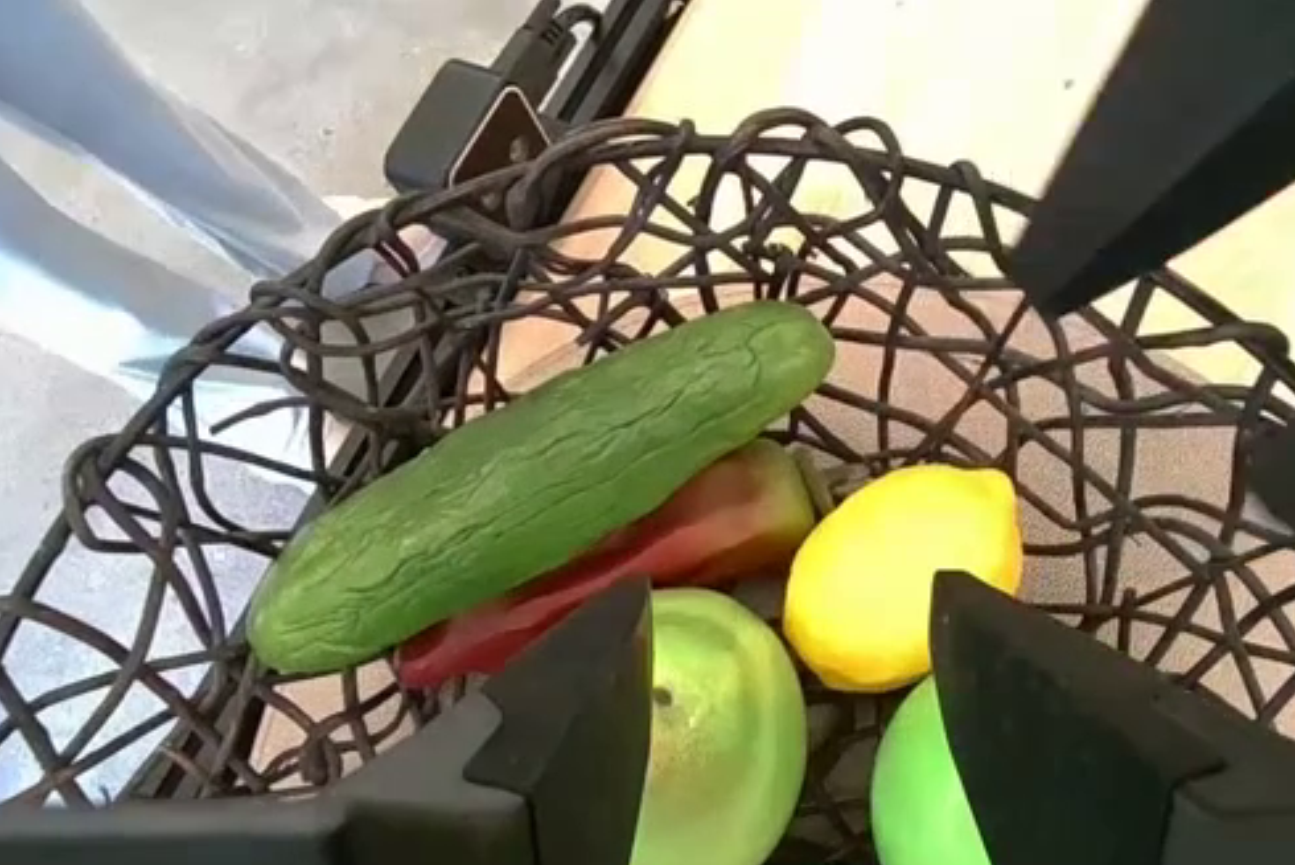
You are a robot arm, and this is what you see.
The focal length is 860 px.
A curtain drawn sideways across the camera's view hides the cucumber sooner than the lemon. Was it drawn from the right or left?
=> left
To move the view from the cucumber over to the lemon, should the camera pan left or right?
=> right
